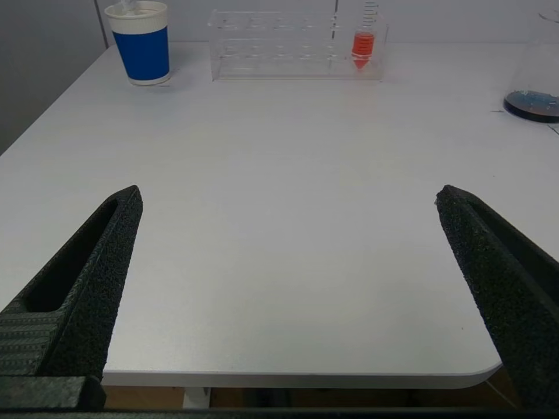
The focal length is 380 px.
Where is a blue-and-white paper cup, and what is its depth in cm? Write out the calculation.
Pixel: (139, 25)
Opposite edges: (117, 44), (167, 42)
Span in pixels = √((167 - 117)² + (44 - 42)²) = 50 px
Physical span ≈ 6.5 cm
Distance = focal length × physical span / span in pixels = 380 × 6.5 / 50 = 49.4 cm
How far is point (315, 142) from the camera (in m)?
0.402
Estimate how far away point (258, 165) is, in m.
0.370
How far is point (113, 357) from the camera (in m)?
0.219
